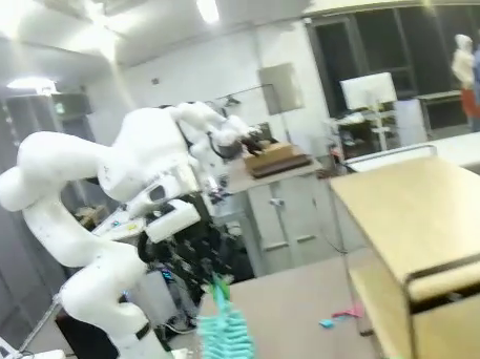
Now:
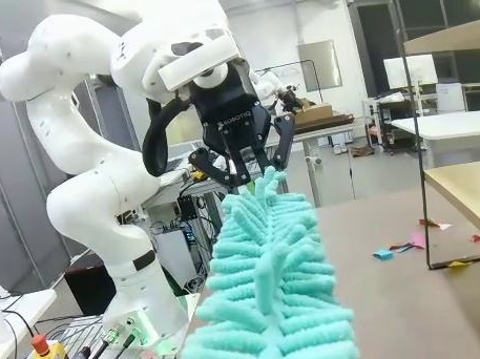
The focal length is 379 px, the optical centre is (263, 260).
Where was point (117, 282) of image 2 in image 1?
[120, 349]
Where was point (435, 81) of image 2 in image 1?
[394, 98]
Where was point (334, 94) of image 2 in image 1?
[296, 117]
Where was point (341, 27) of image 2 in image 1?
[301, 49]
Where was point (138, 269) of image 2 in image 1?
[137, 339]
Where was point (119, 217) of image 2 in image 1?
[119, 299]
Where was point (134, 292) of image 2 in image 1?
[136, 357]
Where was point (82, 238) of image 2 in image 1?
[91, 320]
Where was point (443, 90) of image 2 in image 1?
[402, 108]
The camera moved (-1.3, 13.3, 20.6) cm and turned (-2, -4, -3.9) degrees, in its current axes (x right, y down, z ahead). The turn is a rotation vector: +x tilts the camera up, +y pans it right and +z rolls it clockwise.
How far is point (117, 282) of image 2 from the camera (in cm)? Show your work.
Match in image 1: (120, 349)
Lens distortion: too large to triangulate
Estimated depth ≈ 76.5 cm
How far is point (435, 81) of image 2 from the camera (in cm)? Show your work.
Match in image 1: (394, 98)
Lens distortion: too large to triangulate
Estimated depth ≈ 491.0 cm
